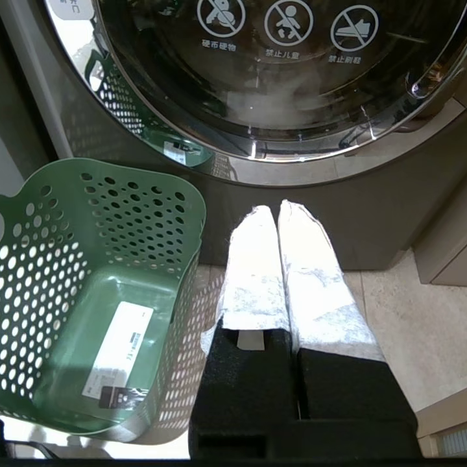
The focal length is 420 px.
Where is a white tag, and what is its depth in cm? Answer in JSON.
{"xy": [131, 316], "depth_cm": 81.2}
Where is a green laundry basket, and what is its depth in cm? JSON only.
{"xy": [85, 274], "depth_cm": 81.4}
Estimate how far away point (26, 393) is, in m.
0.681
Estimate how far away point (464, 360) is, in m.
0.819
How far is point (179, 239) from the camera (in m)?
0.742
